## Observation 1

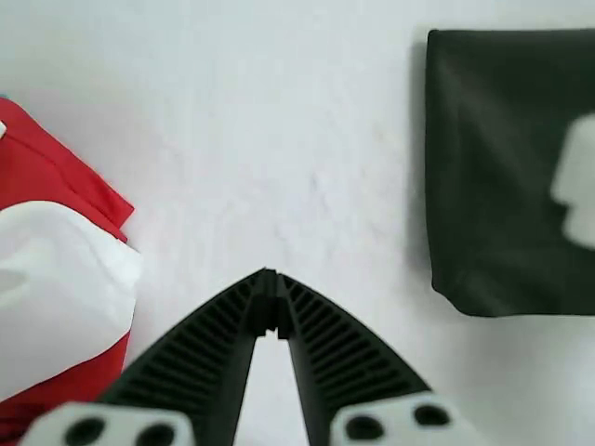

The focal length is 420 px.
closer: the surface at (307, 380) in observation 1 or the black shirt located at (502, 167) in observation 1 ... the surface at (307, 380) in observation 1
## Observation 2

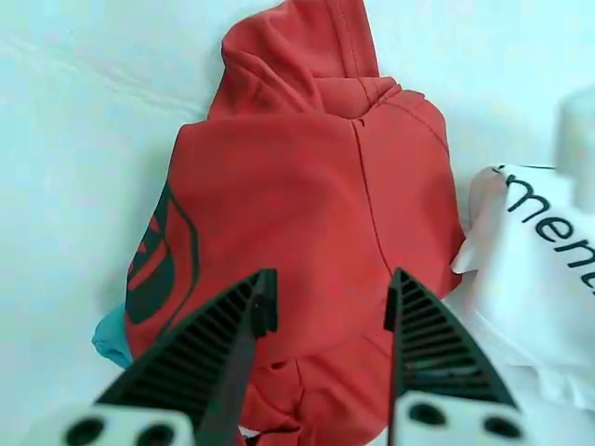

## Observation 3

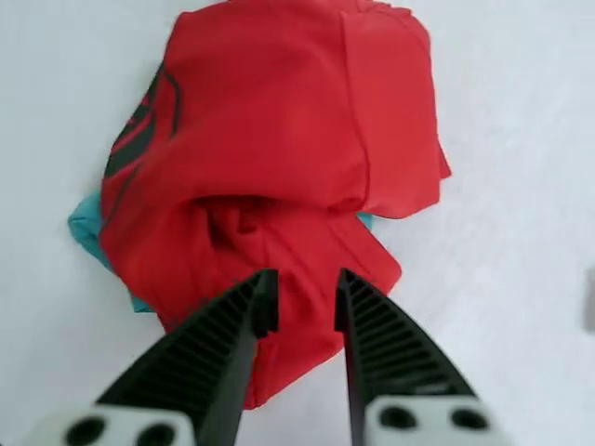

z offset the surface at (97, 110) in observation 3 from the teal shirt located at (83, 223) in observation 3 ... 2 inches
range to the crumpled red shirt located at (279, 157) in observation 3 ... 7 inches
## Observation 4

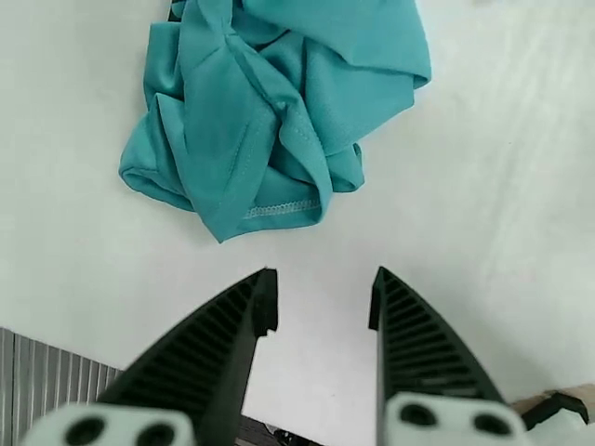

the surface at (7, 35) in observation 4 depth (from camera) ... 11 inches
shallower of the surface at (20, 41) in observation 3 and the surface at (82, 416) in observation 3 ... the surface at (82, 416) in observation 3
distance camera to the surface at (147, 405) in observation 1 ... 3 inches
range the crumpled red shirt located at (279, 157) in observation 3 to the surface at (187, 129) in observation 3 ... 2 inches
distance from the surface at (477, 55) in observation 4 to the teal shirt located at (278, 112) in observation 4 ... 4 inches
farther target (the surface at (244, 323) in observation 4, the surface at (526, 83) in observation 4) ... the surface at (526, 83) in observation 4
